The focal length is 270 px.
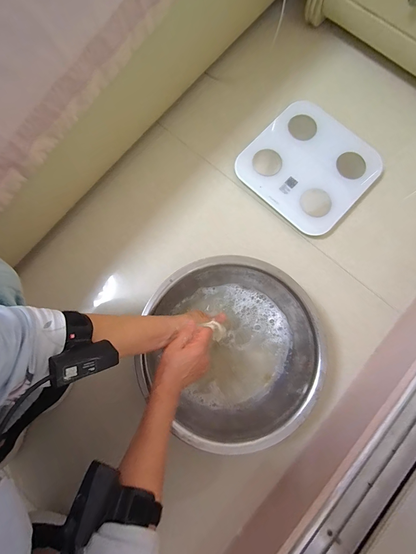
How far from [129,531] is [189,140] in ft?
2.465

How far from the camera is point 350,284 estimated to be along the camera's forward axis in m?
0.607

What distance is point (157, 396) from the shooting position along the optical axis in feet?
1.295

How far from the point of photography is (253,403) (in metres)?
0.565

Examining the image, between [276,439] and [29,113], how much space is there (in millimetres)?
640

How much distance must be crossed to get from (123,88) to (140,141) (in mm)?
200

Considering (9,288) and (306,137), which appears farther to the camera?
(306,137)

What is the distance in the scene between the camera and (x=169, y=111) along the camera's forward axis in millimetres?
710

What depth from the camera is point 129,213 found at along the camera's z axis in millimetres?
665

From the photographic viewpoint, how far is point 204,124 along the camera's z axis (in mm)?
729

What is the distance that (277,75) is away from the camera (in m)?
0.772

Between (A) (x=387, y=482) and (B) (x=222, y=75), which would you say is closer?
(A) (x=387, y=482)

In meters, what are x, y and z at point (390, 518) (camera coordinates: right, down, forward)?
(0.252, 0.335, 0.379)

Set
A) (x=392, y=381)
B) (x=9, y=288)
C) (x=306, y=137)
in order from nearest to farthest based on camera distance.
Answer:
(x=9, y=288), (x=392, y=381), (x=306, y=137)

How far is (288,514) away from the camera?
0.464 m

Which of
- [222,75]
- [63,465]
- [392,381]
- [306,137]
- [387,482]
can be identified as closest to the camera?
[387,482]

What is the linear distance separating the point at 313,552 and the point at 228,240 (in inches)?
22.69

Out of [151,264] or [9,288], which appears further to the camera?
[151,264]

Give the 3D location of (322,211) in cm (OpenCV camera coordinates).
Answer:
(26.2, -15.0, 62.9)

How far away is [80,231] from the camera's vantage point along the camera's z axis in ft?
2.118

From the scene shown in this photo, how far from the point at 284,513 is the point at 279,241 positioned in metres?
0.521

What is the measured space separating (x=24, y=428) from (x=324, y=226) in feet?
2.538

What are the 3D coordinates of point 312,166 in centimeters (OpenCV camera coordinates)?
(24.5, -26.1, 64.5)
